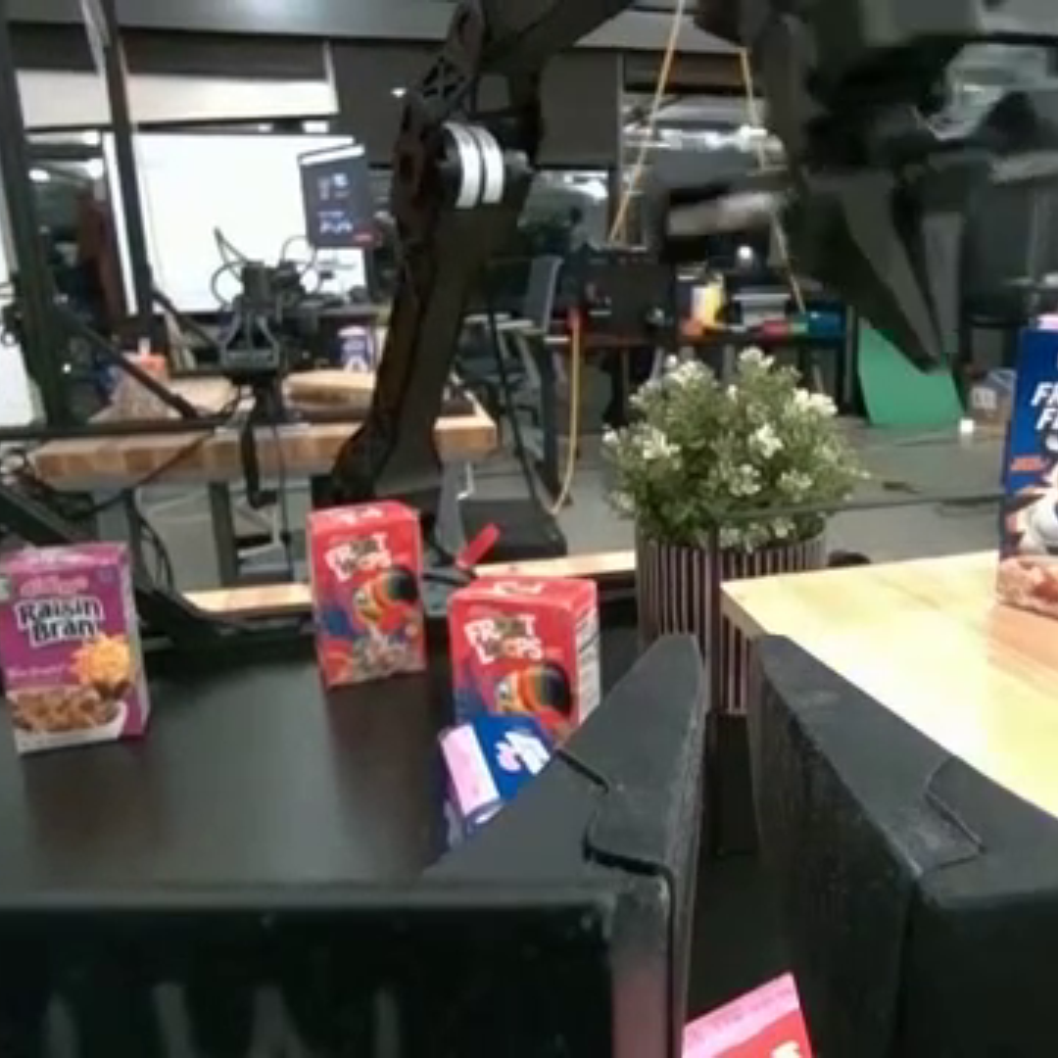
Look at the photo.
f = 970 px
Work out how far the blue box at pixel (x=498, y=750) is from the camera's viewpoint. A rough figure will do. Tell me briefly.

Approximately 14 inches.

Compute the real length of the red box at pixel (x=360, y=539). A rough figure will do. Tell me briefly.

5 inches.

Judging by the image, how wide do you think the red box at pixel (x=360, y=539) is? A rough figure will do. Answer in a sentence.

It's about 3 inches across.

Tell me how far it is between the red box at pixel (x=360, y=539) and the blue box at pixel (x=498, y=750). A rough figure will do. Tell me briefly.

Approximately 15 inches.

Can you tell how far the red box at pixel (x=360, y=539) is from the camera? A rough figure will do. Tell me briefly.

Roughly 27 inches from the viewpoint.

